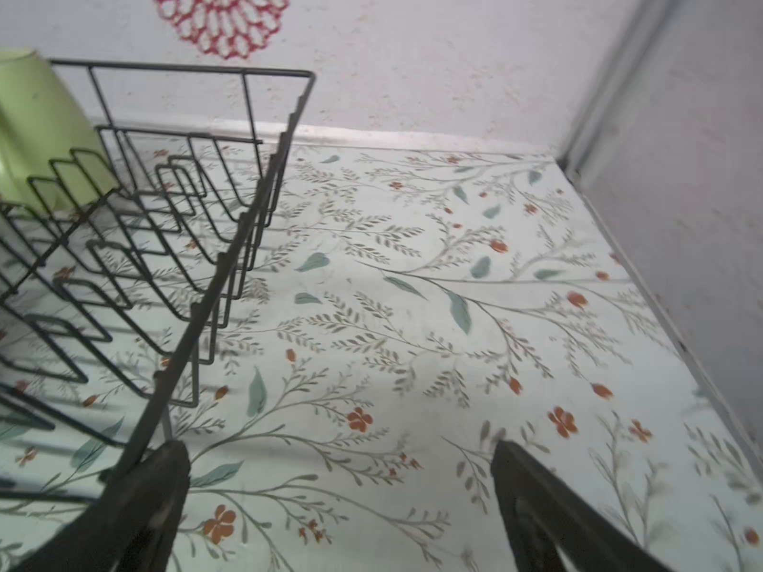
What move in the plane normal to the approach direction makes the tool tip face the lime-green mug head-on?
=> Left: 8.7 in / up: 3.2 in.
Along the line the hand is pointing, how far ahead of the fingertips does the lime-green mug lie?
=> 7.0 in.
